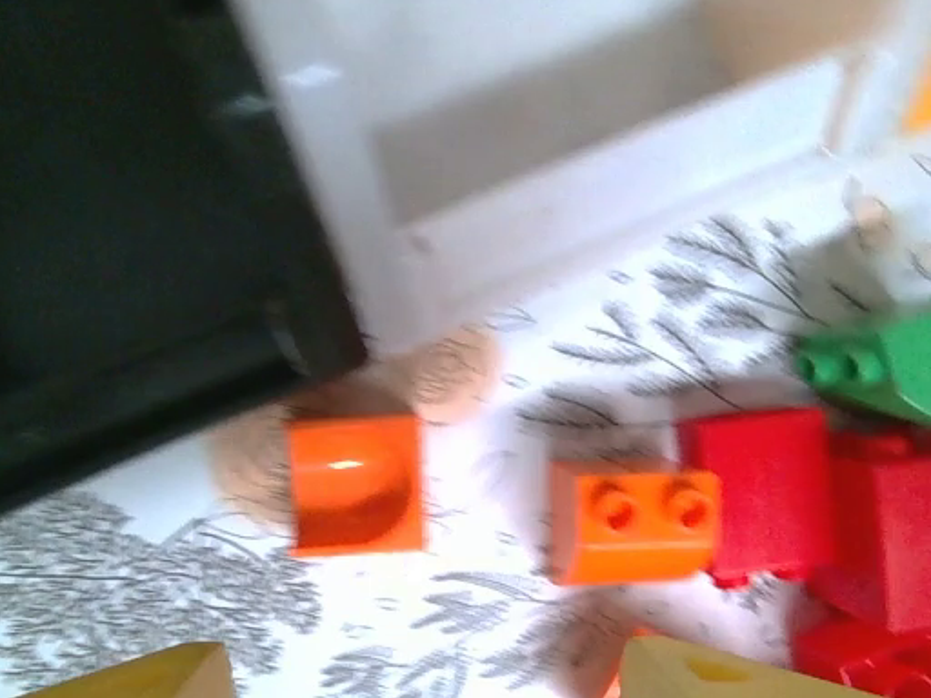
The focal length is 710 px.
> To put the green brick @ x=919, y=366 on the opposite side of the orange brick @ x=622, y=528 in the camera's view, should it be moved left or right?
left
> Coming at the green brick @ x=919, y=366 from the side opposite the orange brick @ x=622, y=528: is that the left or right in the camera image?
right
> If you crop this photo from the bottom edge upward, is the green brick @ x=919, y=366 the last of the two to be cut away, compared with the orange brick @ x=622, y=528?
yes
